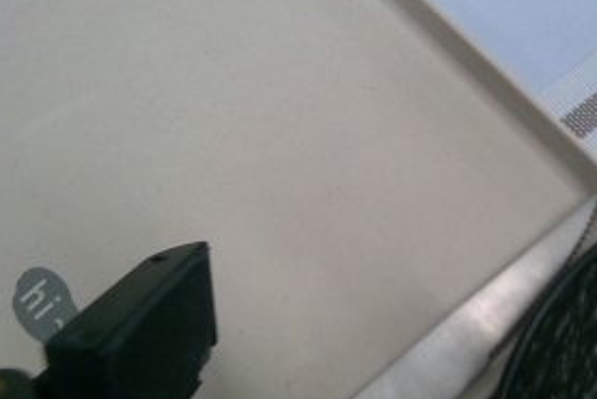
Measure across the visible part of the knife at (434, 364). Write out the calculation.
Actual span ≈ 2.0 cm
Endpoints: (417, 344), (459, 393)
Span in pixels = √((459 - 417)² + (393 - 344)²) = 65 px
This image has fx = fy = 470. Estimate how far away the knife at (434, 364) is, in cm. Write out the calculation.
Distance from the camera = focal length · actual span / span in pixels = 470 · 2.0 / 65 = 14.5 cm
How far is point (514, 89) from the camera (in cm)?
17.9
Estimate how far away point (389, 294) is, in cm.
16.4
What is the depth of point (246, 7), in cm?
20.3
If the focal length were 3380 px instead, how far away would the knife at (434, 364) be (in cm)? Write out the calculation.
Distance from the camera = focal length · actual span / span in pixels = 3380 · 2.0 / 65 = 104.0 cm
